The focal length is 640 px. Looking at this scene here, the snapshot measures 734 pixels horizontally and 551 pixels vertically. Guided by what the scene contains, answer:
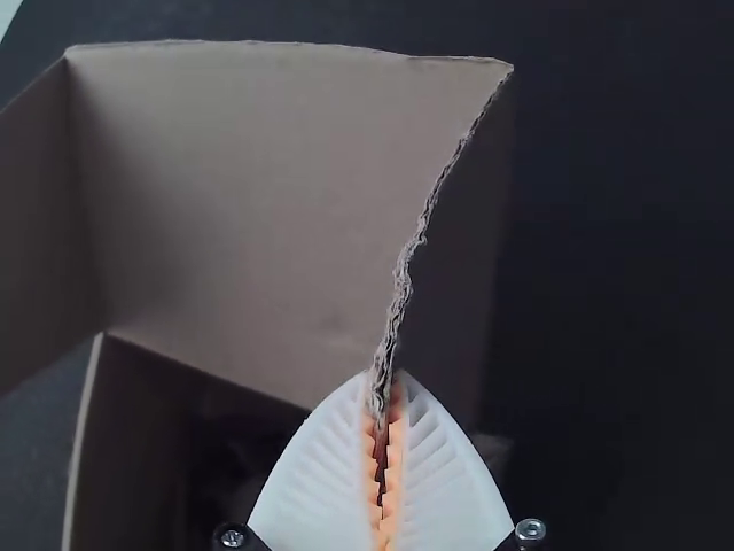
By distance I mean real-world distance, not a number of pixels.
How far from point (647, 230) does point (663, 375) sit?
0.224 feet

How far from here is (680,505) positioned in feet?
0.800

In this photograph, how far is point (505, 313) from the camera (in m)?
0.287

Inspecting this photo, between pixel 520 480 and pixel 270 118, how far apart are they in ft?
0.624

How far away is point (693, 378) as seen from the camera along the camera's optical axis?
9.93 inches

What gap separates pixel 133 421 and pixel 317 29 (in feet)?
0.796

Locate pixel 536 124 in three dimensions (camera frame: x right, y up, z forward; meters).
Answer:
(0.079, 0.082, 0.295)

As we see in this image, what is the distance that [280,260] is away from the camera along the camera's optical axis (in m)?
0.207

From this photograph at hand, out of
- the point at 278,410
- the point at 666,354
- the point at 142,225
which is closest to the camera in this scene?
the point at 142,225

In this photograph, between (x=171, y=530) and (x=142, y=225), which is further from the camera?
(x=171, y=530)

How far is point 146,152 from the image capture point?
0.215 m

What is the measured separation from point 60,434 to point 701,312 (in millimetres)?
388

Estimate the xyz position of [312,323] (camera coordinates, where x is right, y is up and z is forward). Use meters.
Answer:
(-0.021, -0.011, 0.209)

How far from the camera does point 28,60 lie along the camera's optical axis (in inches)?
17.73

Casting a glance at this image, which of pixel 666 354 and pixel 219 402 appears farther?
pixel 219 402

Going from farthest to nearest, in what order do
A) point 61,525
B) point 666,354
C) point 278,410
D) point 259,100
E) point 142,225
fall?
point 61,525 > point 278,410 > point 666,354 > point 142,225 > point 259,100

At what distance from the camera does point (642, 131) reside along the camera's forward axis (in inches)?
10.90

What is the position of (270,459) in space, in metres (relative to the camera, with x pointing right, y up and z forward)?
(-0.050, -0.081, 0.287)

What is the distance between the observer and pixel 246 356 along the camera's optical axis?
22.4cm

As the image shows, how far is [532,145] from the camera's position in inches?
11.59

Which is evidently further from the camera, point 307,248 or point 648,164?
point 648,164

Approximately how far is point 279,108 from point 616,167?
17.1 centimetres

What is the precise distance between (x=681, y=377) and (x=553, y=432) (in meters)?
0.066
